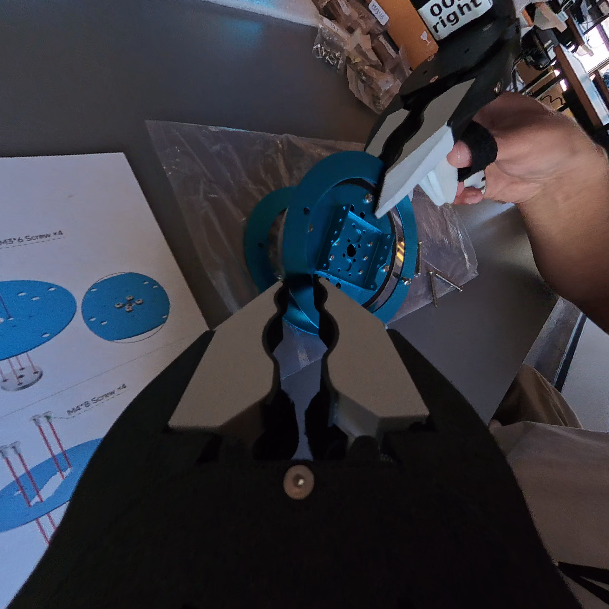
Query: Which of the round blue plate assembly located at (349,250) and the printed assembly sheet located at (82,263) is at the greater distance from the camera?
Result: round blue plate assembly
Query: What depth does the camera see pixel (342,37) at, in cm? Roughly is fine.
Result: 27
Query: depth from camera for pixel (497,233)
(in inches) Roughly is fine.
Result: 14
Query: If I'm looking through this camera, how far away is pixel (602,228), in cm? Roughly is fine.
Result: 26
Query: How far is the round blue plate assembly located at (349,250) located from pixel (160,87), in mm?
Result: 163
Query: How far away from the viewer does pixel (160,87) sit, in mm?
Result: 167
